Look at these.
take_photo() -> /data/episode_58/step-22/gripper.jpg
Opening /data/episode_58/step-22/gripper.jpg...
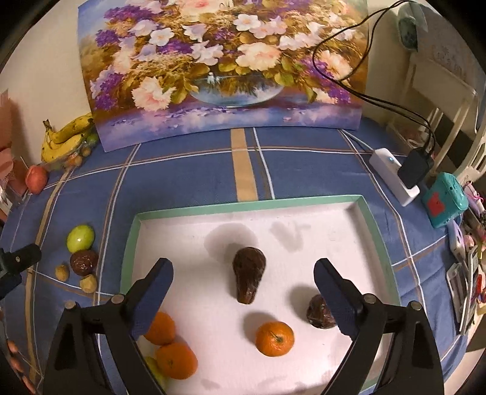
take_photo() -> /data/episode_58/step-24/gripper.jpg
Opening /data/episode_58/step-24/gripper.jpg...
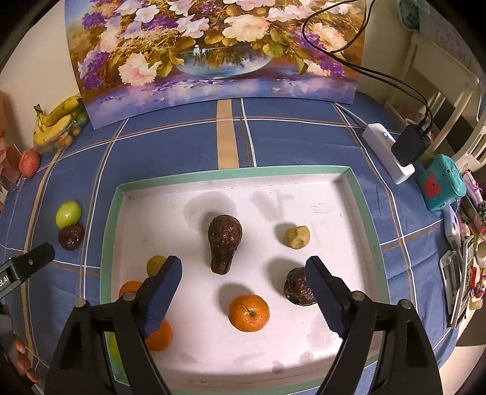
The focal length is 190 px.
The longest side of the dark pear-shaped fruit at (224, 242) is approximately 5.3 cm.
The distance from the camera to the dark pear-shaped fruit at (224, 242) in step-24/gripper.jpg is 16.3 cm.
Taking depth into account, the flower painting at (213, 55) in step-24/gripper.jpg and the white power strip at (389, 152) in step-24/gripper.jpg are 34.0 cm apart.
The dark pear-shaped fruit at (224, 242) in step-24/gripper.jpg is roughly 2.9 cm across.
